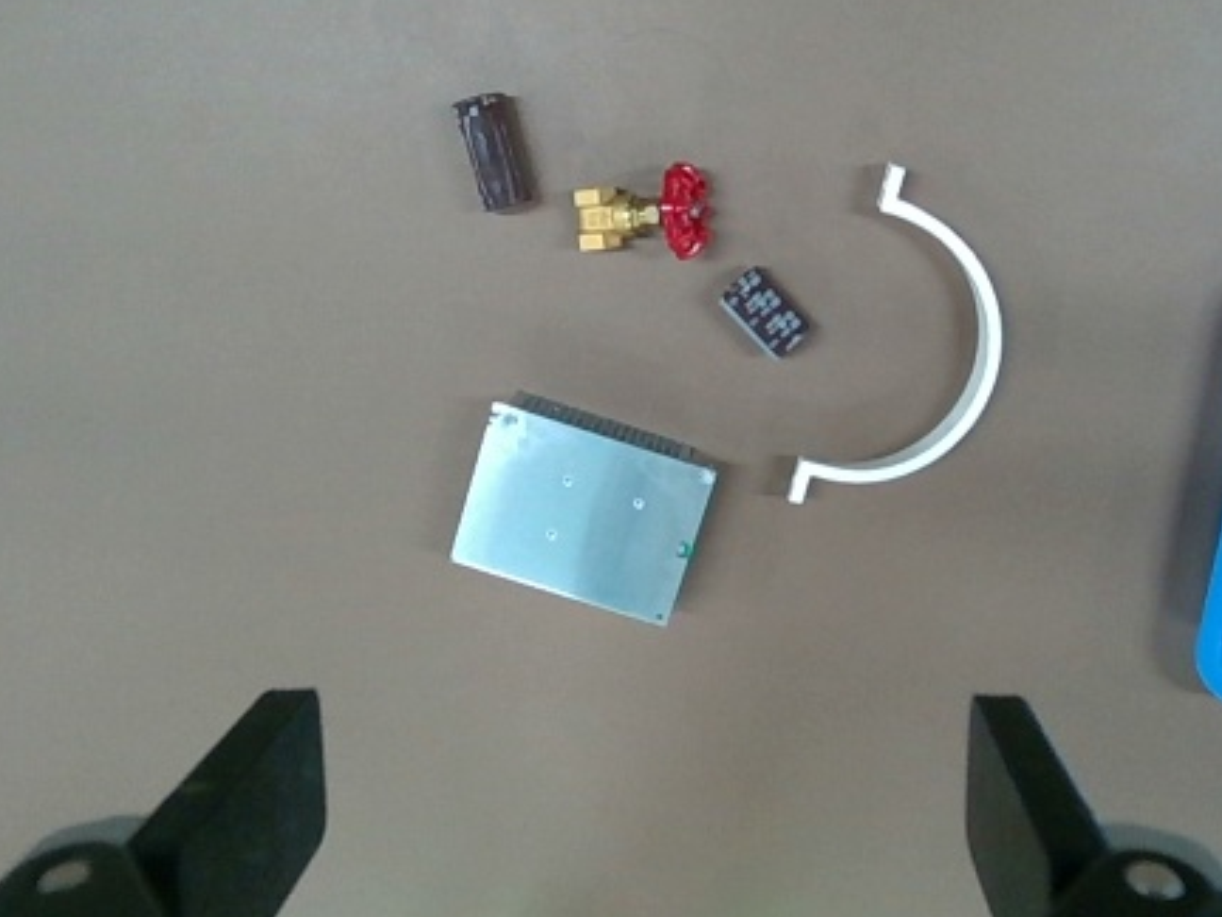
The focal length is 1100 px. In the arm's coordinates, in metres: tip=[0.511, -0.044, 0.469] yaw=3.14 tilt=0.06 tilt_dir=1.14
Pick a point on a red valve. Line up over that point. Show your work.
Red valve: at (688, 188)
Where the gripper would land: (715, 333)
Offset right in the picture ≈ -0.012 m
Offset up in the picture ≈ 0.083 m
Picture right, in the arm's axes = (cos(yaw), sin(yaw)) = (cos(3.14), sin(3.14)) = (-1.000, 0.002)
Picture up, in the arm's axes = (-sin(yaw), cos(yaw)) = (-0.002, -1.000)
Move = offset right × picture right + offset up × picture up = -0.012 × (-1.000, 0.002) + 0.083 × (-0.002, -1.000) = (0.012, -0.083) m
Goal = tip + move = (0.511, -0.044) + (0.012, -0.083) = (0.523, -0.127) m
Length of the move = √(0.012² + (-0.083)²) = 0.084 m
Lined up to begin with (within 0.02 m)? 0.084 ≥ 0.02, so no
